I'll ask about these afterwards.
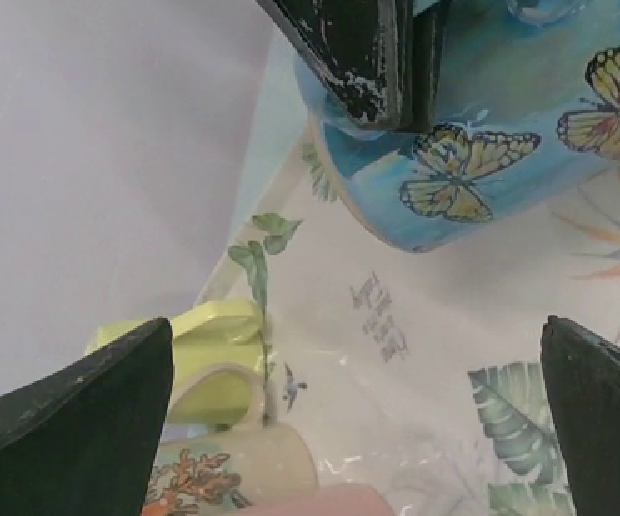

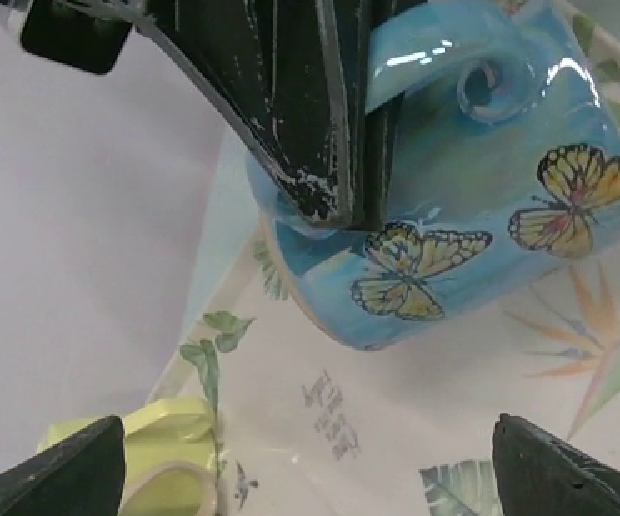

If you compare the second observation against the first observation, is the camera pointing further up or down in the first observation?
Down
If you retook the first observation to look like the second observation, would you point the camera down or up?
Up
